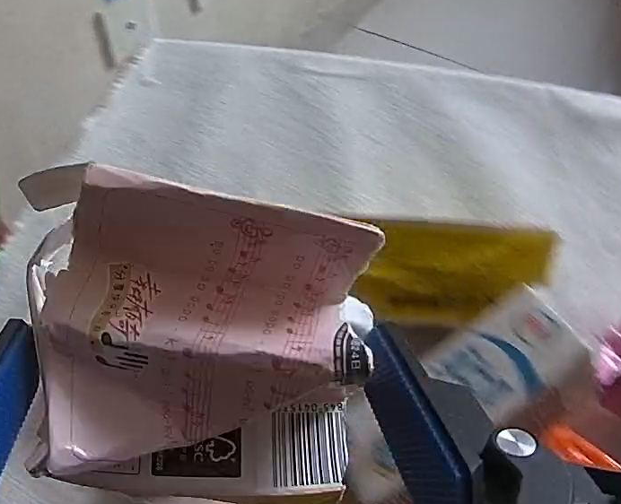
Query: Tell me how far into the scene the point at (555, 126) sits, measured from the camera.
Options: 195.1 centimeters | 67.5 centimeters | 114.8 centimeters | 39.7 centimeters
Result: 39.7 centimeters
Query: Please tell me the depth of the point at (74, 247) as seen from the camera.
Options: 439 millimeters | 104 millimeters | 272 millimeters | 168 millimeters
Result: 104 millimeters
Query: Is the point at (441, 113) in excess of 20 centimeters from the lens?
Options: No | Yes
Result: Yes
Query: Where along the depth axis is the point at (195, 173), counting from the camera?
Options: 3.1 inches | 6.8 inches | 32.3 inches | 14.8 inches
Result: 14.8 inches
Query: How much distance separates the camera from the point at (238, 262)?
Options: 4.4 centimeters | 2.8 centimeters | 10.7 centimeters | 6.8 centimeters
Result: 10.7 centimeters
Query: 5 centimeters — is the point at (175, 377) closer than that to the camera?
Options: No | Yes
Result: No
